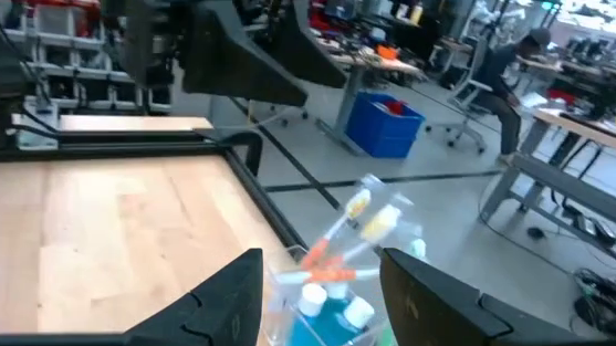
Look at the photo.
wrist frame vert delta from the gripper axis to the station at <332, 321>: 6.6 in down
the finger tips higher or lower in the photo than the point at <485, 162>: lower
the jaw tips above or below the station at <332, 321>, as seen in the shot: above
